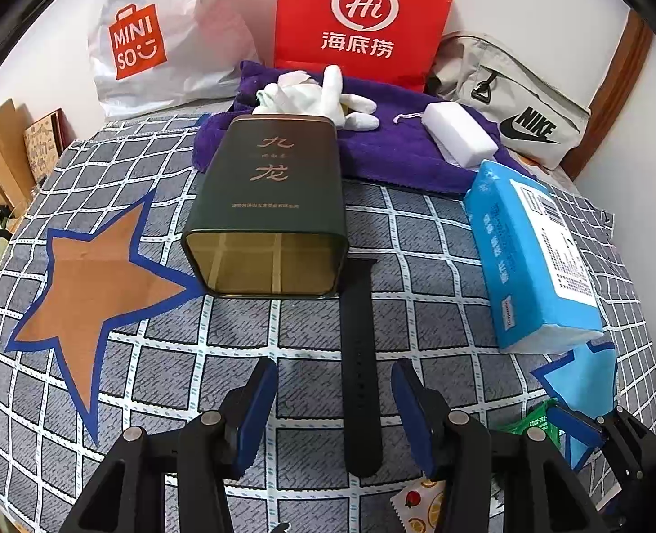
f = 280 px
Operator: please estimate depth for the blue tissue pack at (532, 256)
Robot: Approximately 14.5 cm.
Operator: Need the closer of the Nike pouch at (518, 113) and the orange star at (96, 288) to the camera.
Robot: The orange star.
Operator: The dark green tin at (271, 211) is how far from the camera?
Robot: Approximately 12.1 cm.
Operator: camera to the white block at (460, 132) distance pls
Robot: Approximately 24.2 cm.
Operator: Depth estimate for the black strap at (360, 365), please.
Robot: Approximately 14.8 cm.
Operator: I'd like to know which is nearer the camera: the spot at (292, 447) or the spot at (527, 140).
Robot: The spot at (292, 447).
